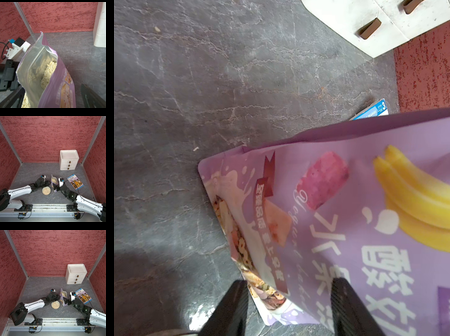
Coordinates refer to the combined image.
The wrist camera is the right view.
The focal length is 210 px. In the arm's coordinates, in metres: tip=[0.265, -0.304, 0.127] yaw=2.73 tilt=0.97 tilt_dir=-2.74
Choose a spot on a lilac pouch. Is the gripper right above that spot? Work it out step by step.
Lilac pouch: at (446, 139)
Spot straight below the gripper: (191, 252)
Offset right in the image ≈ 0.007 m
Offset up in the image ≈ 0.053 m
Image right, in the arm's axes = (cos(yaw), sin(yaw)) = (cos(2.73), sin(2.73)) = (-0.916, 0.400)
Image up, in the arm's axes = (-sin(yaw), cos(yaw)) = (-0.400, -0.916)
Move = offset right × image right + offset up × image up = 0.007 × (-0.916, 0.400) + 0.053 × (-0.400, -0.916) = (-0.028, -0.046) m
Target = tip + move = (0.265, -0.304) + (-0.028, -0.046) = (0.237, -0.350) m
Distance to move = √((-0.028)² + (-0.046)²) = 0.054 m
Lined up (within 0.02 m)? 0.054 ≥ 0.02, so no
